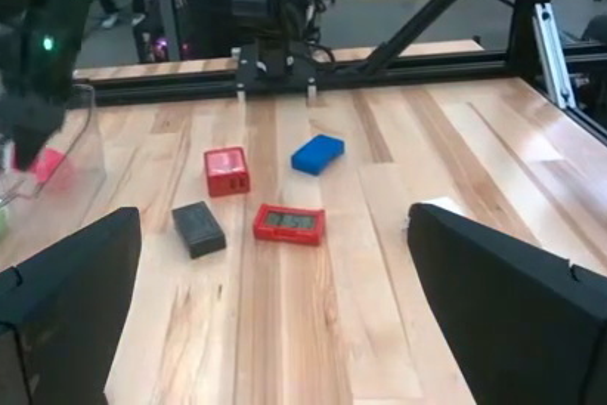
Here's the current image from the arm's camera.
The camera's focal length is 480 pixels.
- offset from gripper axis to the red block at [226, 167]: 24 mm to the left, 148 mm down
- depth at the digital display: 457 mm
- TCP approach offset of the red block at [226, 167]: 387 mm
